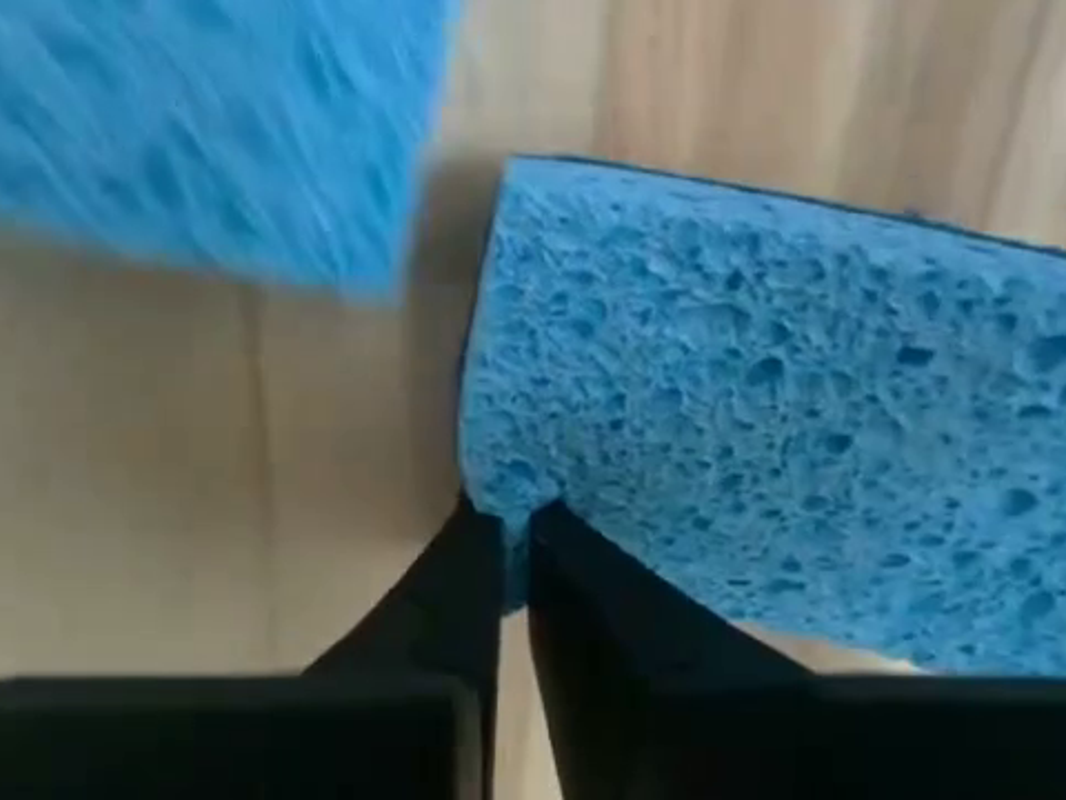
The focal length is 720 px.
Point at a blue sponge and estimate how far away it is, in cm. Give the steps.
Position in the image: (820, 390)
Edges: (782, 626), (869, 213)
Size in the image = sqrt((869 - 782)^2 + (626 - 213)^2) = 422 px
True size ≈ 5.7 cm
Depth = focal length * true size / size in the image = 720 * 5.7 / 422 = 9.7 cm
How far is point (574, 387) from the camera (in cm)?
9.2
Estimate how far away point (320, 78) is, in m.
0.07
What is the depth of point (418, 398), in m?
0.09
